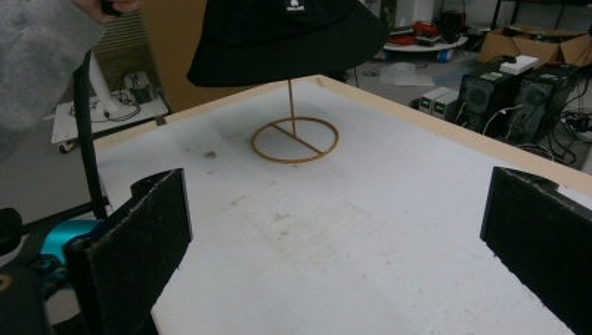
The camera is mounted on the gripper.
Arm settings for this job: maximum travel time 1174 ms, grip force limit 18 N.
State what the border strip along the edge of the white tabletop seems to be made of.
Light-coloured wood.
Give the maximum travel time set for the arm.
The maximum travel time is 1174 ms.
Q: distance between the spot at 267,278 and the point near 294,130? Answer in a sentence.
The straight-line distance between the spot at 267,278 and the point near 294,130 is 1.0 ft.
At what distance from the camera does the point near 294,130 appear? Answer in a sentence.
The point near 294,130 appears at a camera distance of 1.9 ft.
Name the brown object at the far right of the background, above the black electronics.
A cardboard box.
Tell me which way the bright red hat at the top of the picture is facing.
The hat is black, not red.
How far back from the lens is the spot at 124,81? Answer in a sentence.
In this image, the depth of the spot at 124,81 is roughly 8.2 ft.
